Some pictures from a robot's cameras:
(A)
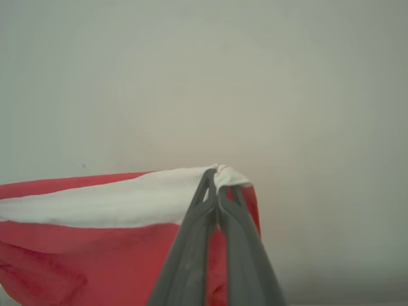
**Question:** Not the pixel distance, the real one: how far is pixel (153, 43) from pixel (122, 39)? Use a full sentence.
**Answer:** Going straight from pixel (153, 43) to pixel (122, 39) covers 5.3 cm.

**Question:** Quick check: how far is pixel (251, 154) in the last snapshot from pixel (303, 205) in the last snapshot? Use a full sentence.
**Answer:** The 3D distance between pixel (251, 154) in the last snapshot and pixel (303, 205) in the last snapshot comes to 12.6 cm.

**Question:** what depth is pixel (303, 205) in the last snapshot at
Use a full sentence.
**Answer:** The distance between the lens and pixel (303, 205) in the last snapshot is 33.5 cm.

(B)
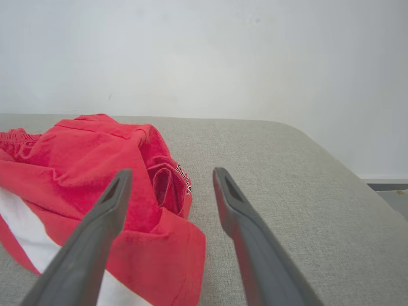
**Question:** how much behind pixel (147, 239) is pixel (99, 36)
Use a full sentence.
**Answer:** The camera's distance to pixel (99, 36) is greater than its distance to pixel (147, 239) by 37.5 cm.

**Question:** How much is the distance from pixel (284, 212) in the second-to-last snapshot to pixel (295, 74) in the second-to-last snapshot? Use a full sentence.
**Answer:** Taking depth into account, pixel (284, 212) in the second-to-last snapshot and pixel (295, 74) in the second-to-last snapshot are 22.6 cm apart.

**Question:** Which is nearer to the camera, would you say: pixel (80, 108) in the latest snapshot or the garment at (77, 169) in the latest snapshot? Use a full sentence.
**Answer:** Looking at pixel (80, 108) in the latest snapshot and the garment at (77, 169) in the latest snapshot, the camera sits closer to the garment at (77, 169) in the latest snapshot.

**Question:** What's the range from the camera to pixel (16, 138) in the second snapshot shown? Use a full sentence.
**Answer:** The depth of pixel (16, 138) in the second snapshot shown is 22.7 cm.

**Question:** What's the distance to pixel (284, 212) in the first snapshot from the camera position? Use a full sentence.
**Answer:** In camera coordinates, pixel (284, 212) in the first snapshot has a depth of 35.4 cm.

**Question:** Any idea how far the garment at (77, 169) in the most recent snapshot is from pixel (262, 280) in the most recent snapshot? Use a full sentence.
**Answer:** The straight-line distance between the garment at (77, 169) in the most recent snapshot and pixel (262, 280) in the most recent snapshot is 18.2 cm.

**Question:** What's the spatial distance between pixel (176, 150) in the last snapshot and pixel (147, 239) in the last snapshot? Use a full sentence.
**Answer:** The Euclidean distance from pixel (176, 150) in the last snapshot to pixel (147, 239) in the last snapshot measures 19.3 cm.

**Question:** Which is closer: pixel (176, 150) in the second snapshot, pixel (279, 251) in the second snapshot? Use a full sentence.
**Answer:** Comparing pixel (176, 150) in the second snapshot with pixel (279, 251) in the second snapshot, the nearer to the camera is pixel (279, 251) in the second snapshot.

